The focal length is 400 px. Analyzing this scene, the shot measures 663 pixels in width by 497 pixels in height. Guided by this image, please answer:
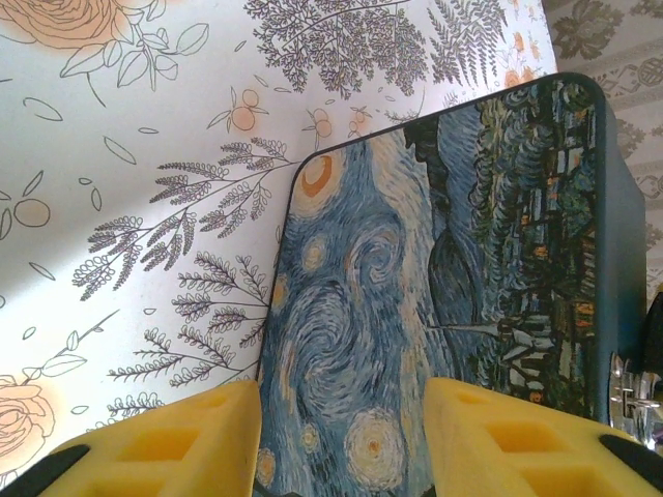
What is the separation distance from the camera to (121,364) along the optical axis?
14.1 cm

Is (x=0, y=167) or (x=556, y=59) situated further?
(x=556, y=59)

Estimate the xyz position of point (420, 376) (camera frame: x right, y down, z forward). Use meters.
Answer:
(0.026, 0.039, 0.124)

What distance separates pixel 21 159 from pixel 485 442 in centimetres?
14.9

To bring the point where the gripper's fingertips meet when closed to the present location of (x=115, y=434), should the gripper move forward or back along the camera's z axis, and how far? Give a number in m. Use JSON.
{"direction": "back", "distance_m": 0.027}

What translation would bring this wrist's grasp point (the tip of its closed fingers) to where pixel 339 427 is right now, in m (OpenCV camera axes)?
(0.000, 0.026, 0.043)

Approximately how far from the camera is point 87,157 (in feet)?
0.45

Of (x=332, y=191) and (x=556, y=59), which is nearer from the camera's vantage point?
(x=332, y=191)

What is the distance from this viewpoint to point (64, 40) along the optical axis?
0.442 feet

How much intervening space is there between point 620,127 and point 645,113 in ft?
0.10

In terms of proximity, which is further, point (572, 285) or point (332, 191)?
point (332, 191)

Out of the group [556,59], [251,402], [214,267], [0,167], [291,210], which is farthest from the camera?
[556,59]

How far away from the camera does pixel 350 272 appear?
0.15 m

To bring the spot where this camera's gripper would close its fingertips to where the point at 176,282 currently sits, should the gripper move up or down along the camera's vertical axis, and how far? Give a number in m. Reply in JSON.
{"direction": "up", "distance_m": 0.022}

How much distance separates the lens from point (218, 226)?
16.9 centimetres

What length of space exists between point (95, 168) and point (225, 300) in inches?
2.71

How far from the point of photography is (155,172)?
0.15m

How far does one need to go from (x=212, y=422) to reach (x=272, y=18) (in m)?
0.19

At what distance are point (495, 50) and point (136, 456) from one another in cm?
40.0

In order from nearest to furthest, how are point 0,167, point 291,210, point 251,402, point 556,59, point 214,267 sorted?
point 251,402 < point 0,167 < point 214,267 < point 291,210 < point 556,59

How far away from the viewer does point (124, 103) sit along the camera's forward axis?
146 millimetres

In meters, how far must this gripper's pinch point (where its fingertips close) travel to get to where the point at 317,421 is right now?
0.06

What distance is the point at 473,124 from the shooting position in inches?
5.22

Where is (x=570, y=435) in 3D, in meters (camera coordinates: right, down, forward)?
(0.038, 0.030, 0.064)

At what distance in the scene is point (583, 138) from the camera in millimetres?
109

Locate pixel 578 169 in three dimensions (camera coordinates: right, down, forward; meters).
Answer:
(0.066, -0.022, 0.109)

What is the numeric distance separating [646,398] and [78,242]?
0.19m
